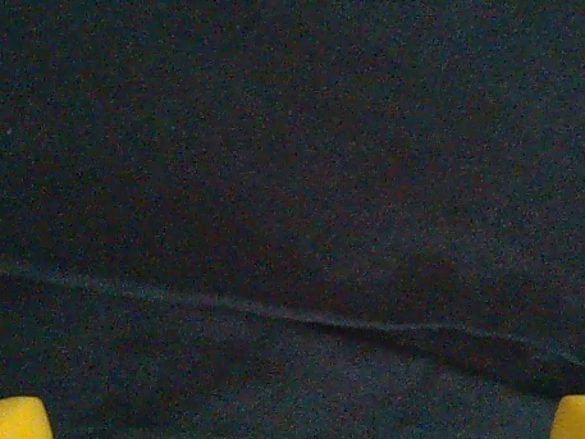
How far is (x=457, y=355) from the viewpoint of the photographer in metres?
0.16

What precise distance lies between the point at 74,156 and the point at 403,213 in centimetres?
9.1

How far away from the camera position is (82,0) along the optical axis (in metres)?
0.12

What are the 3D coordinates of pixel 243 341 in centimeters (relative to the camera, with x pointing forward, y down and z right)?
(13.6, 3.3, -1.3)

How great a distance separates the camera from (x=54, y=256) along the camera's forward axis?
120mm

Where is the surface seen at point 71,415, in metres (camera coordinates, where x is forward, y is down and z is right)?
(0.123, 0.049, -0.055)

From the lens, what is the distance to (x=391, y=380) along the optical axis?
15.3cm

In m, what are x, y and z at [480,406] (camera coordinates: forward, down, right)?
(0.166, 0.063, 0.063)

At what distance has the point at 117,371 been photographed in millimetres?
125

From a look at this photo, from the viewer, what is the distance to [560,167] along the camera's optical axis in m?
0.17

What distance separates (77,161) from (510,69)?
0.13 meters

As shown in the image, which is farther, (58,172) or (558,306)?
(558,306)

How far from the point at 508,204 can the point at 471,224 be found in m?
0.02

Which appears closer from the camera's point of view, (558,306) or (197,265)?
(197,265)

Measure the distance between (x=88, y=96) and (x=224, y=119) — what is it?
33mm

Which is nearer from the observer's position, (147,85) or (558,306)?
(147,85)

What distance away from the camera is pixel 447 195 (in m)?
0.15

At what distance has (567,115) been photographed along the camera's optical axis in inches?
6.46

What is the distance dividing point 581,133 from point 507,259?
0.05 meters

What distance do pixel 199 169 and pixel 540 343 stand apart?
13.1 centimetres

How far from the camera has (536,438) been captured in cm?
17.5
